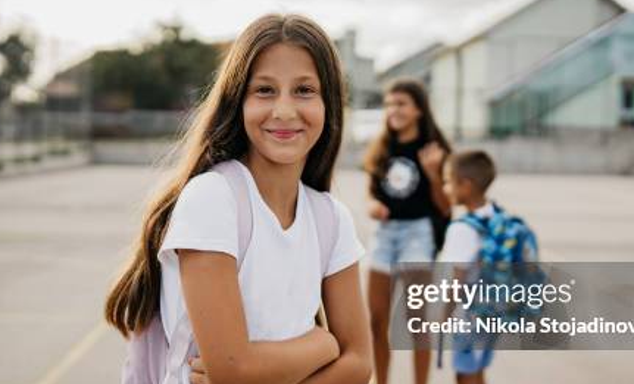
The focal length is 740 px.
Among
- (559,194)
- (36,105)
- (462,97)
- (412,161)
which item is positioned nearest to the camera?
(412,161)

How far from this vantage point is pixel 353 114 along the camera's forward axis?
29.6 meters

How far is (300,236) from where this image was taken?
1612mm

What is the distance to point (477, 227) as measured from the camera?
3.42 meters

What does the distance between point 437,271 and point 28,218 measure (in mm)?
11466

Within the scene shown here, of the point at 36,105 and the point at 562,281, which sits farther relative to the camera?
the point at 36,105

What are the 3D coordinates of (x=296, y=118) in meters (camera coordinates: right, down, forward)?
(-0.04, -0.16, 1.60)

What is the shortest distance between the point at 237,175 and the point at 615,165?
3105cm

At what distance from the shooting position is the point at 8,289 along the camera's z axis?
784 centimetres

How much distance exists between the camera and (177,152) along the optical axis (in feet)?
6.45

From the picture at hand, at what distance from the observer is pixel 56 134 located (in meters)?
28.8

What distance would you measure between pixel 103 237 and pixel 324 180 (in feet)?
33.5

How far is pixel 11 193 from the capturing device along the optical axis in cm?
1839

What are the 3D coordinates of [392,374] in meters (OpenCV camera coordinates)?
(0.55, 1.33, 5.37)

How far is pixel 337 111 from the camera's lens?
176 cm

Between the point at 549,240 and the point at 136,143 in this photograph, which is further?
the point at 136,143

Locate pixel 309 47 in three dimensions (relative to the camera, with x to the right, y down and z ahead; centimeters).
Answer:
(-2, -31, 162)

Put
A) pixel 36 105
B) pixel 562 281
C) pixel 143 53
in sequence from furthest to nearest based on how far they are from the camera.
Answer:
pixel 143 53
pixel 36 105
pixel 562 281

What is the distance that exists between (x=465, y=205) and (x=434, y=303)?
630mm

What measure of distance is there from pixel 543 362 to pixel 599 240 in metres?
6.55

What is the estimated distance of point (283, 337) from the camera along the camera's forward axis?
5.16 ft

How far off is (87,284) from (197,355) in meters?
7.00
